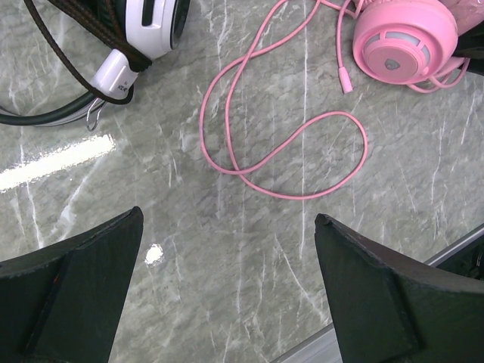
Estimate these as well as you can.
range to the pink plug from gripper tips: 290 millimetres
lateral gap from the gripper to the pink earcup: right: 168 millimetres
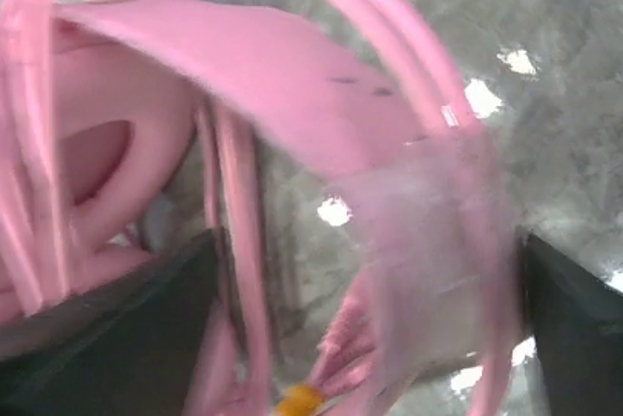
range to the pink headset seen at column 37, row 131 from gripper tips: 90 millimetres
